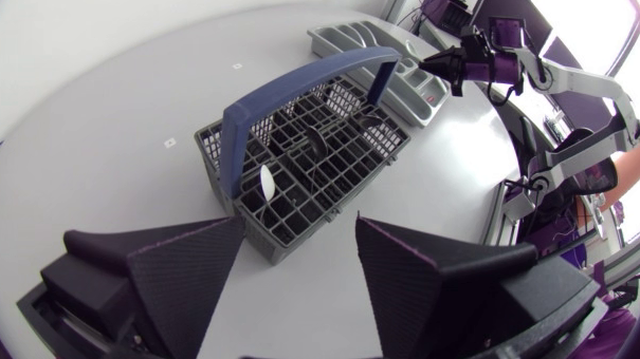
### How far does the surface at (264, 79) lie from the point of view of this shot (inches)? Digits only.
17.7

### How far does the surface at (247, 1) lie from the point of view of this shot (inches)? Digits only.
23.1

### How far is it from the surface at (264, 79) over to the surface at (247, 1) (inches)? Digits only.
16.0

